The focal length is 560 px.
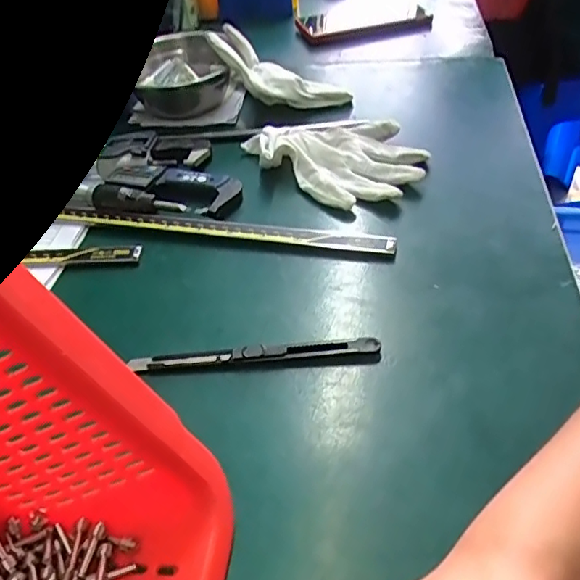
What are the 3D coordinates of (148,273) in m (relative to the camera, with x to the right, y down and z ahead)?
(-0.099, -0.011, 0.393)

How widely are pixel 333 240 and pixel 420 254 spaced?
6.2 cm

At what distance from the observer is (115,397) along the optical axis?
0.213 metres

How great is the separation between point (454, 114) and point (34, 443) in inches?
18.47

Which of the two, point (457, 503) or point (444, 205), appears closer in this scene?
point (457, 503)

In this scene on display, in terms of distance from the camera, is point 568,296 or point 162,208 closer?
point 568,296

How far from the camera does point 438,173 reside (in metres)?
0.457

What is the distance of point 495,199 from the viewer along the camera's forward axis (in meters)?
0.413

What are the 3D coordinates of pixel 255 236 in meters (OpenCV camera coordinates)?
(-0.025, -0.038, 0.402)

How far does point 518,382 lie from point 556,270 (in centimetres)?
10.0

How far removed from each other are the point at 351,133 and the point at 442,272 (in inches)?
6.34

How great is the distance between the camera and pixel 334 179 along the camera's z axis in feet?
1.431

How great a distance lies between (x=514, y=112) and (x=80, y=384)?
0.441 metres

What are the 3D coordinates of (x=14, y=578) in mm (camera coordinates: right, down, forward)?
(-119, 125, 242)

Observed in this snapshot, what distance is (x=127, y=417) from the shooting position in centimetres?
21.8

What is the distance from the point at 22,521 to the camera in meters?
0.254

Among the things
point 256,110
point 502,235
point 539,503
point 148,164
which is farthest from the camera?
point 256,110

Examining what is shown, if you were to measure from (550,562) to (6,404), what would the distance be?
19.4 cm

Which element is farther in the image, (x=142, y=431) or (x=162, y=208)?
(x=162, y=208)

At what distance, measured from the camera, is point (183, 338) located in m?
0.348

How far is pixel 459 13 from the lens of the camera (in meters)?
0.649

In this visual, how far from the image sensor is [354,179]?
438mm

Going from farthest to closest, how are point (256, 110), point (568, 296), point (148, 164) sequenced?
point (256, 110) > point (148, 164) > point (568, 296)
